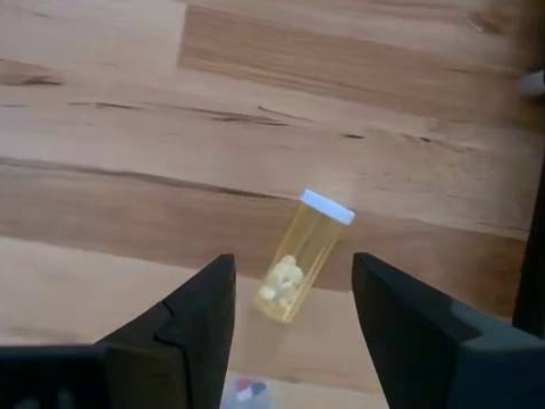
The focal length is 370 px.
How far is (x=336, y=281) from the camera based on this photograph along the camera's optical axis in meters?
0.200

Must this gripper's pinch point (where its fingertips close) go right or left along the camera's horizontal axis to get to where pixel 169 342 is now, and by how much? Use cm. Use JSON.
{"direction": "left", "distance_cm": 2.5}

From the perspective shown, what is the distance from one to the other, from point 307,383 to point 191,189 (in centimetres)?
12.3

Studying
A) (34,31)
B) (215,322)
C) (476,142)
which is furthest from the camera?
(476,142)

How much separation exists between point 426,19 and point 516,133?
8.0 cm

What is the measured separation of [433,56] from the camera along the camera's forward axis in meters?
0.199

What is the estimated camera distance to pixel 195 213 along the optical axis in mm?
191

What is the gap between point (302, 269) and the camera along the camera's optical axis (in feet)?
0.649

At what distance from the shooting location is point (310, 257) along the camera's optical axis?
0.649 ft

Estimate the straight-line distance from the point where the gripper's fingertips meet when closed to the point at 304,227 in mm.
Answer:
88

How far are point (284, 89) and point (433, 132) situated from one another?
0.084m

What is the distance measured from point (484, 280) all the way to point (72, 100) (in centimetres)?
24.1

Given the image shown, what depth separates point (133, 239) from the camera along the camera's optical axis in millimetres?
189

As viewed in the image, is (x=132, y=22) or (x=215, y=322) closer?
(x=215, y=322)

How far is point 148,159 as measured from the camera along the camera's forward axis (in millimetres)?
188

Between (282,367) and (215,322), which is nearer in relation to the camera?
(215,322)

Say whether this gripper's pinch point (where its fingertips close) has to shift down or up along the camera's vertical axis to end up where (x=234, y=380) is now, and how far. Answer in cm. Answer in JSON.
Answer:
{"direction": "down", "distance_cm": 7.6}

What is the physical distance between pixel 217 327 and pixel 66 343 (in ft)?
0.509

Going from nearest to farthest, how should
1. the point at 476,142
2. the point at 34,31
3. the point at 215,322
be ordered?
the point at 215,322, the point at 34,31, the point at 476,142

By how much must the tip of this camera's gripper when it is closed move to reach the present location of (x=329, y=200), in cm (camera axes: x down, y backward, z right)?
(-2.1, -8.8, 2.2)

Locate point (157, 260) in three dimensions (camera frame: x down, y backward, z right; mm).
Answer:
(29, -190, -60)

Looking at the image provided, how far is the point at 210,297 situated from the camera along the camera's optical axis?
7.6cm

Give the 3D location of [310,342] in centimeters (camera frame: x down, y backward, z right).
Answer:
(7.5, -20.0, 2.1)

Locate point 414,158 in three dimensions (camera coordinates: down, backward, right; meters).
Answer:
(-0.025, -0.201, 0.077)

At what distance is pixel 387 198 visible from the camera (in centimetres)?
20.0

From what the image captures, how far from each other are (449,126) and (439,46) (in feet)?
0.143
